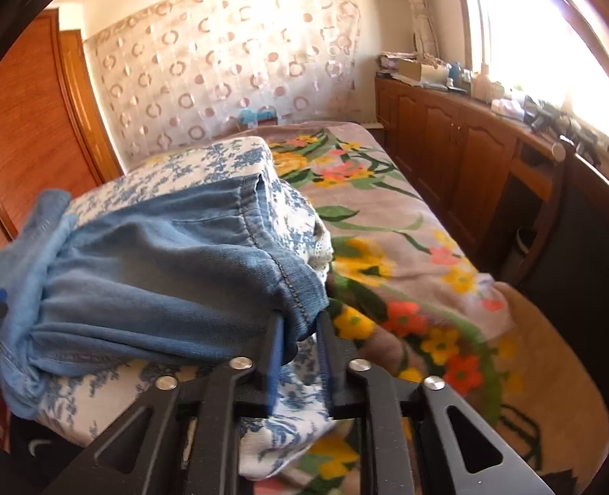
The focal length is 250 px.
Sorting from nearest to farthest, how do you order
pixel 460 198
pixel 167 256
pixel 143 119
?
pixel 167 256 < pixel 460 198 < pixel 143 119

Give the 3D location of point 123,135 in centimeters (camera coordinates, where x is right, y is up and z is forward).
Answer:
(-167.7, 106.8, 164.7)

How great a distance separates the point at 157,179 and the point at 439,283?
0.565 metres

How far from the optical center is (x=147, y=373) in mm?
123

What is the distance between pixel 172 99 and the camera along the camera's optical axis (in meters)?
1.568

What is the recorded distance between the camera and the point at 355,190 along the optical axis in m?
0.743

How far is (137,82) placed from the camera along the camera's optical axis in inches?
53.75

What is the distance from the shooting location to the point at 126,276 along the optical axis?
18.1 centimetres

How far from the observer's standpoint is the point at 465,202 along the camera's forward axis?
1.041 metres

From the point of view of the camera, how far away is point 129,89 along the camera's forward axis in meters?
1.379

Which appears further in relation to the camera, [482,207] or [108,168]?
[108,168]

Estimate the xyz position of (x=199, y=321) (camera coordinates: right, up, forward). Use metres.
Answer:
(-0.062, -0.044, 0.131)

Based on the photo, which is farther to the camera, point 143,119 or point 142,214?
point 143,119

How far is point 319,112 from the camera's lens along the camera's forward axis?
6.007ft

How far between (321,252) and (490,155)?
916mm

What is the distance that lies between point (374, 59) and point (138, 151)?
2.259 meters

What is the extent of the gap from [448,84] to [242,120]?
5.154ft

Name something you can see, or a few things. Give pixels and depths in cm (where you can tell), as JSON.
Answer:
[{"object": "floral blanket", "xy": [404, 249], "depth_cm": 52.7}, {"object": "pants", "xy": [300, 292], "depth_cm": 11.9}, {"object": "wooden wardrobe", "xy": [34, 129]}]
